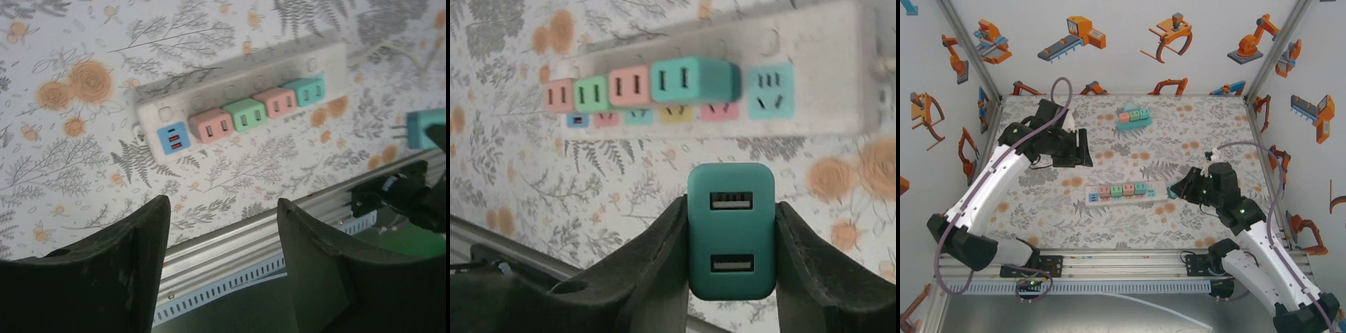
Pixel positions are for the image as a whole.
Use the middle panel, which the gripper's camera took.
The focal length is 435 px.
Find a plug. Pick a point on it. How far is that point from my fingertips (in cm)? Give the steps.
Where the fingertips would meet: at (733, 209), depth ≈ 14.9 cm
Plug: at (732, 245), depth ≈ 12.3 cm
Forward = object depth - fingertip depth = 12.3 - 14.9 = -2.6 cm
Right of the fingertips ≈ 0.0 cm
Down from the fingertips ≈ 0.7 cm
Total distance = √(forward² + right² + down²) = √((-2.6)² + 0.0² + 0.7²) = 2.7 cm
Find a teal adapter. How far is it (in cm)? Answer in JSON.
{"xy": [695, 79], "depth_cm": 25.4}
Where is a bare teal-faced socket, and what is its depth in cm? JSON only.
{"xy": [772, 91], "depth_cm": 27.6}
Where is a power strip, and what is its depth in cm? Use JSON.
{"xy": [825, 45], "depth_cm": 25.3}
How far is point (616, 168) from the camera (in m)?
0.421
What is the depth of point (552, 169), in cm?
48.6
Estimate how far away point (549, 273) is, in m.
0.506
